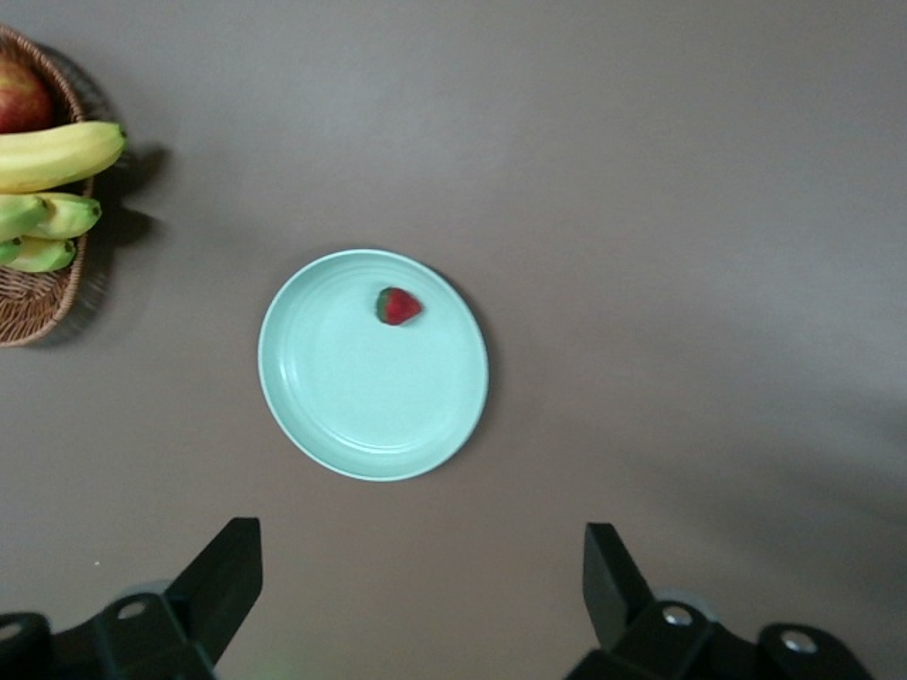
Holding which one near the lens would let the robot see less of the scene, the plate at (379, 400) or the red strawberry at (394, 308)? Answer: The plate.
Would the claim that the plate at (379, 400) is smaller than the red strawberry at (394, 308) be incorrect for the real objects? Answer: Yes.
